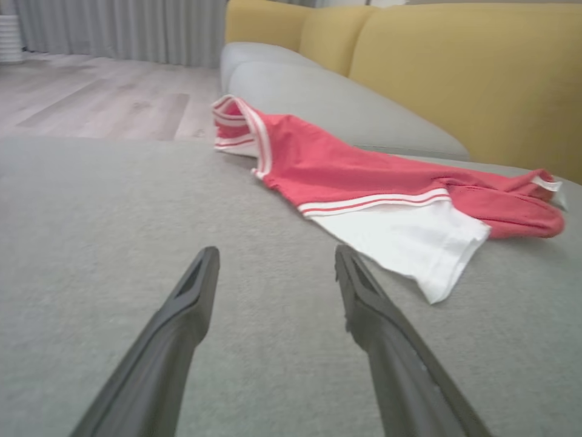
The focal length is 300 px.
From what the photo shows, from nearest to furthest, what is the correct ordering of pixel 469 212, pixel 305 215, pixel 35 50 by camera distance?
pixel 305 215
pixel 469 212
pixel 35 50

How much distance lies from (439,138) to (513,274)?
1.887ft

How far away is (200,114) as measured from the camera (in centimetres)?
182.6

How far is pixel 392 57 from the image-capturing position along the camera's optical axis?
121.0 cm

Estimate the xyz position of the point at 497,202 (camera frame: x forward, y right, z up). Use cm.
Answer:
(29.5, 20.1, 1.6)

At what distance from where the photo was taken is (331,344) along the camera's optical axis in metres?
0.18

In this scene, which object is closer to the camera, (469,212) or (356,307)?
(356,307)

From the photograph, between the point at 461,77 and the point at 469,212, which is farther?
the point at 461,77

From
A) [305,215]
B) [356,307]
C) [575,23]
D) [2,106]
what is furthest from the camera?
[2,106]

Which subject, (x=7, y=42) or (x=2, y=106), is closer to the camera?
(x=2, y=106)

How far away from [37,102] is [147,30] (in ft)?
6.41

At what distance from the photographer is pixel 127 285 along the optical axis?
7.25 inches

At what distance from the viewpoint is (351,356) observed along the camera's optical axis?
0.17 m

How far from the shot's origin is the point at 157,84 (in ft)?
7.71

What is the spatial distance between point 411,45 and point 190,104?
142.2 centimetres

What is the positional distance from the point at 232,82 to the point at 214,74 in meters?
1.96

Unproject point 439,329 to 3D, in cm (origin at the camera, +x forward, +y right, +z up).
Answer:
(19.8, 9.9, -7.5)

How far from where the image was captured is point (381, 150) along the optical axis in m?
0.67

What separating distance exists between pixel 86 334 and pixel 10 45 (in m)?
3.39

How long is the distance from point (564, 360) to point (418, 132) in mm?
636

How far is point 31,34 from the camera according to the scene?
9.379 ft

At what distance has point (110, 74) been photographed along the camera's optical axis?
2.44 metres

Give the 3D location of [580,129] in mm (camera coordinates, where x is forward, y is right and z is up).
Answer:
(669, 645, 199)
